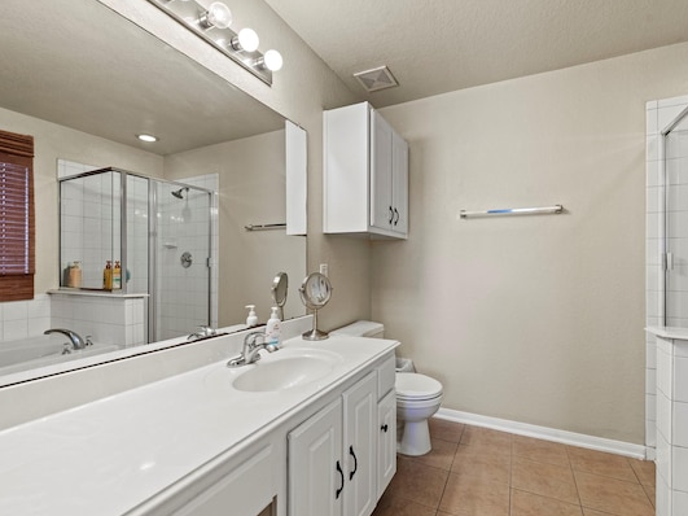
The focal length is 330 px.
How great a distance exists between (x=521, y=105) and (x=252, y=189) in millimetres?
1873

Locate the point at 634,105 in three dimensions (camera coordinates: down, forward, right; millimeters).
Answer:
(-910, 1907, 1739)

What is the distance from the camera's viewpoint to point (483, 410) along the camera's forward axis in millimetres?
2270

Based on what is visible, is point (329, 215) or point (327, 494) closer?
point (327, 494)

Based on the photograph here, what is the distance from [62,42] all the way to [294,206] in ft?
3.35

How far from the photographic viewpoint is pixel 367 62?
209 centimetres

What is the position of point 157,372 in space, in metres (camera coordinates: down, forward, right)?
(0.37, 1.12, -0.60)

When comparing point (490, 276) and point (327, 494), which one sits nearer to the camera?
point (327, 494)

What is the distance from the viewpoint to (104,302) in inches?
40.4

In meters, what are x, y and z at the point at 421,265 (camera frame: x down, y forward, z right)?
(0.06, 2.49, 0.60)

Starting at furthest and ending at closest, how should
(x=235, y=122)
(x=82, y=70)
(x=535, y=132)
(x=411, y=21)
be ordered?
1. (x=535, y=132)
2. (x=411, y=21)
3. (x=235, y=122)
4. (x=82, y=70)

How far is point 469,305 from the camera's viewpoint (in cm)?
232

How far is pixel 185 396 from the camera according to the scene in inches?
38.8

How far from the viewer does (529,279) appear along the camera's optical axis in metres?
2.14

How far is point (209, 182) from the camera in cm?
134

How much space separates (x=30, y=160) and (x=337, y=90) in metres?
1.78

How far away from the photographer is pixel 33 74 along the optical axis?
914mm

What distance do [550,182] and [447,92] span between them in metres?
0.96

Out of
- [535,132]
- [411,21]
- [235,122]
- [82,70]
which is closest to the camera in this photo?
[82,70]

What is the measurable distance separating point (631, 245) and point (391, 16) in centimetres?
189

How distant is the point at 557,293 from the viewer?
2.07 metres

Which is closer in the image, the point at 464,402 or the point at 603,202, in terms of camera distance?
the point at 603,202

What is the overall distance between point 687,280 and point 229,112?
250cm
